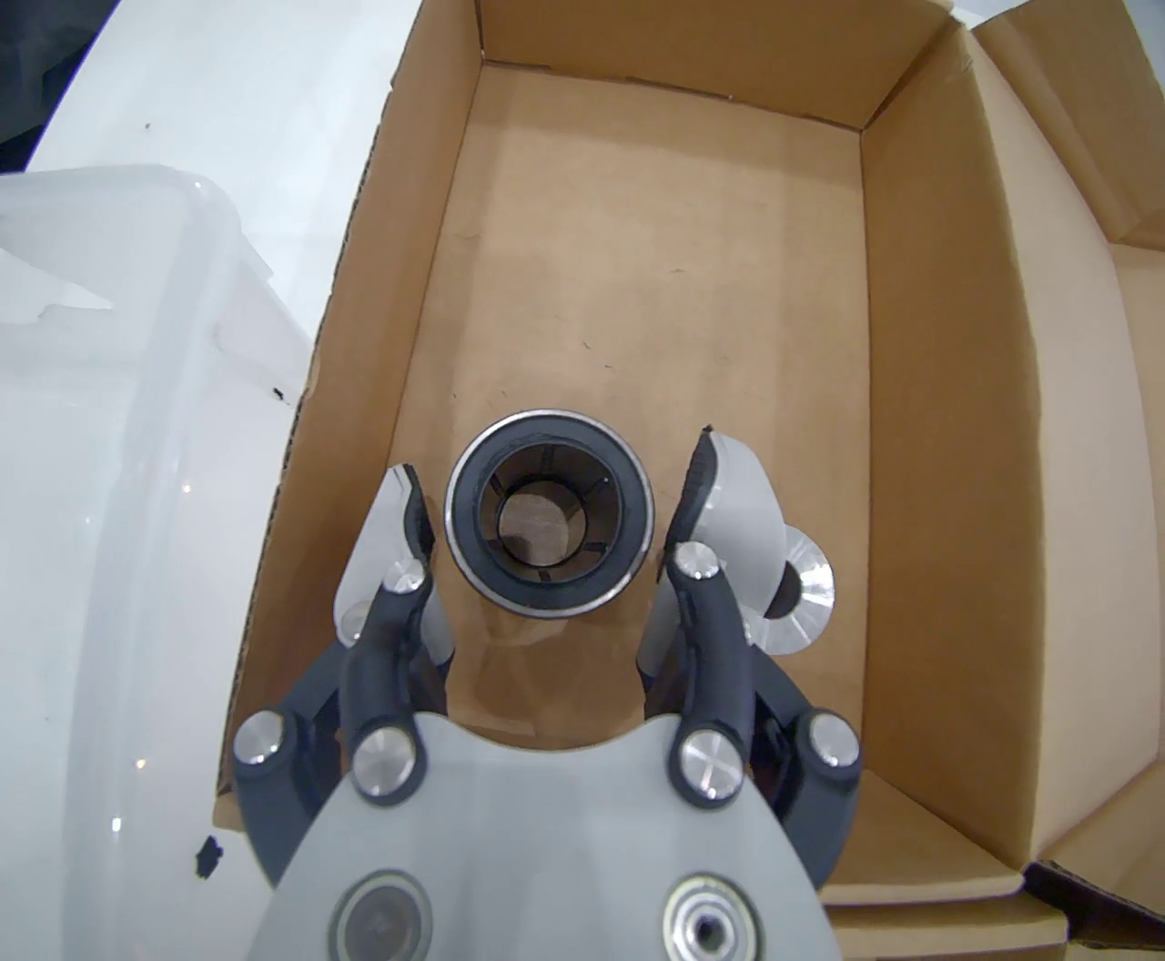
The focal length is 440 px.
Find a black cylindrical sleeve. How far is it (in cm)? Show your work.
Pixel: (469, 531)
Edge pixels: (549, 409), (549, 619)
Size in pixels = 619 - 409 = 210 px
Real size: about 5.1 cm
Distance = focal length * real size / size in pixels = 440 * 5.1 / 210 = 10.7 cm
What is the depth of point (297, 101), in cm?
20.9
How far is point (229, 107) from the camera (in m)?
0.207
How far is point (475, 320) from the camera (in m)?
0.188
